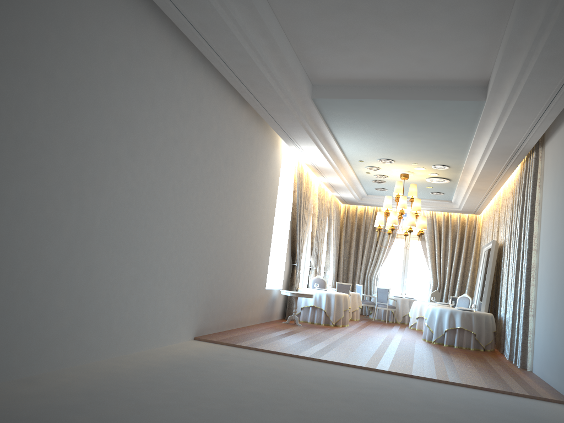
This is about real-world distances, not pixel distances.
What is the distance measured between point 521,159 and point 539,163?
0.77 m

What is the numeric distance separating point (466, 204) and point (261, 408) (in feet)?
42.4

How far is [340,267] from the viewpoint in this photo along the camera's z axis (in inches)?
725

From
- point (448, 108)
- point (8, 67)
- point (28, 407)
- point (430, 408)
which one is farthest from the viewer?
point (448, 108)

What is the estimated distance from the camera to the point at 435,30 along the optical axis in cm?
638

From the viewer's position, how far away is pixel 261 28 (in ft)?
20.7

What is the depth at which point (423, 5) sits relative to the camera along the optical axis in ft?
19.2

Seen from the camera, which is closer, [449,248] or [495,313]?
[495,313]

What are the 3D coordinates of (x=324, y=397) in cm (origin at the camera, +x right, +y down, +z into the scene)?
(45, 194, 510)

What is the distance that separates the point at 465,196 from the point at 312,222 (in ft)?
15.3

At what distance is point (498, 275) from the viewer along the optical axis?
12.3 metres

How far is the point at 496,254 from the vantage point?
1211 cm

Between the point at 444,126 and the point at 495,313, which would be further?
the point at 495,313

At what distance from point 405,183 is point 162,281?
10.0 meters

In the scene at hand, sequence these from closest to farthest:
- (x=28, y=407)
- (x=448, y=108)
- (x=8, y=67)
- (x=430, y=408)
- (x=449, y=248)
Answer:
1. (x=28, y=407)
2. (x=8, y=67)
3. (x=430, y=408)
4. (x=448, y=108)
5. (x=449, y=248)

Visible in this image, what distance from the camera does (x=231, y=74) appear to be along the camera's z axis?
739 centimetres

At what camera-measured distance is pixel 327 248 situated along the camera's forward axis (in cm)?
1734

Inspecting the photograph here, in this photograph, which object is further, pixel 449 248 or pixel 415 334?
pixel 449 248

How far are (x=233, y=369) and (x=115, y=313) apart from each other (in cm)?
155

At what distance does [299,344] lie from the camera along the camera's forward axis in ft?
27.7

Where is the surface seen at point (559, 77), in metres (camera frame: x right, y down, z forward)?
(3.53, -1.70, 6.21)

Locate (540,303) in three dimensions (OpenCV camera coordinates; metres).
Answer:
(4.47, 1.60, 8.47)

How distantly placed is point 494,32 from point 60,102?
525 centimetres
